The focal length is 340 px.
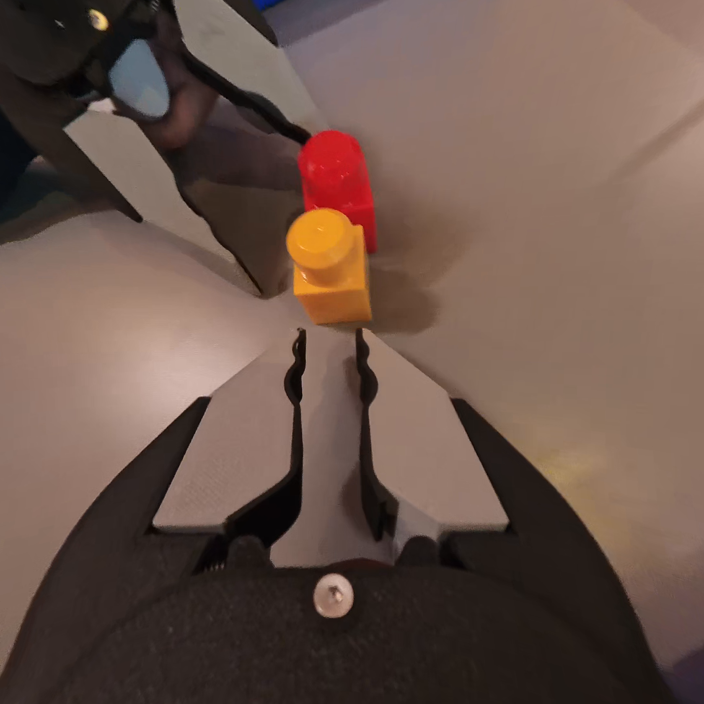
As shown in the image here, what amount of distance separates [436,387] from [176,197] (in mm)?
143

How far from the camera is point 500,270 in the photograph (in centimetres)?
17.8

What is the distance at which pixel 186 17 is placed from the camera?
13.9cm

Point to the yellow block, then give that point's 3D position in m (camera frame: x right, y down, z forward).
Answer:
(330, 266), at (-0.009, -0.032, 0.130)

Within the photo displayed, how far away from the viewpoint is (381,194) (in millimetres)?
200

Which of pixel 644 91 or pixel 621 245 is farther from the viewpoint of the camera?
pixel 644 91

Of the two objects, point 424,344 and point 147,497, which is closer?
point 147,497

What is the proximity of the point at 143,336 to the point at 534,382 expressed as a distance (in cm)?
21.3

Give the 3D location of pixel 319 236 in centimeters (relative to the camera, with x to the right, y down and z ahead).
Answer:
(-1.3, -4.3, 12.9)

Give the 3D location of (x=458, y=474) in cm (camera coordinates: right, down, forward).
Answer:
(2.3, 2.7, 7.4)

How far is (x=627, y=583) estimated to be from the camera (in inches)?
5.33

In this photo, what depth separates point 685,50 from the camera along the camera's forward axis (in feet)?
0.65

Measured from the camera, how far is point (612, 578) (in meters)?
0.06

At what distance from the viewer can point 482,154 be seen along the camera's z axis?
0.20 metres

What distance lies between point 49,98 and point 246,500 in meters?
0.17

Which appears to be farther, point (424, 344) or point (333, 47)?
point (333, 47)

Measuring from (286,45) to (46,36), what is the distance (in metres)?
0.17

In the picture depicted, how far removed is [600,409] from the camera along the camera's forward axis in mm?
154
